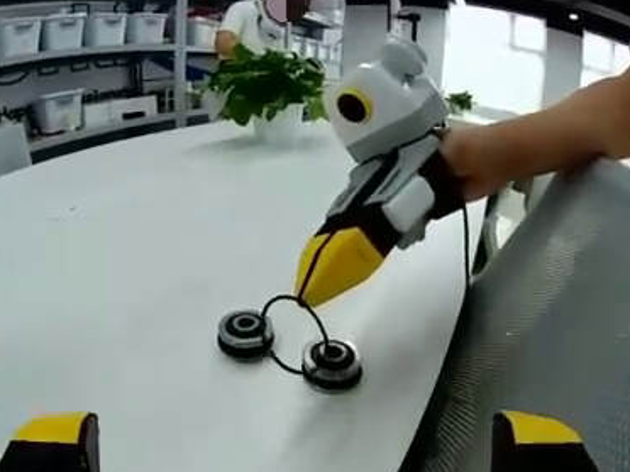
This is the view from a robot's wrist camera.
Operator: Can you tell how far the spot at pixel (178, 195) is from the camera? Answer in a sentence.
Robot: The spot at pixel (178, 195) sits 23.2 inches from the camera.
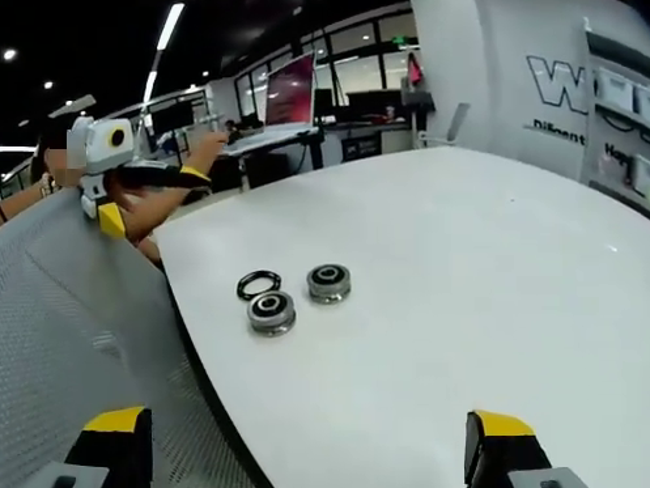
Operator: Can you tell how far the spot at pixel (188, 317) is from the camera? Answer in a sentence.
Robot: The spot at pixel (188, 317) sits 9.7 inches from the camera.
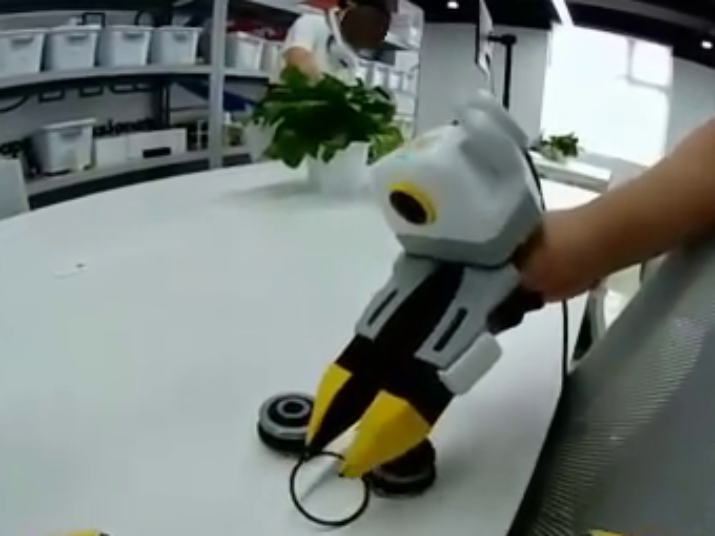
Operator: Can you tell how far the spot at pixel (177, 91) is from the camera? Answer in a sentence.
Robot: The spot at pixel (177, 91) sits 106.1 inches from the camera.
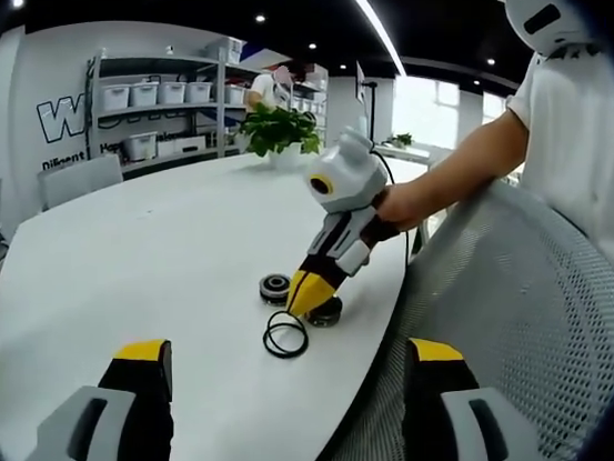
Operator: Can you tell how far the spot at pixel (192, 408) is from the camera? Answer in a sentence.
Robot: The spot at pixel (192, 408) sits 5.4 inches from the camera.
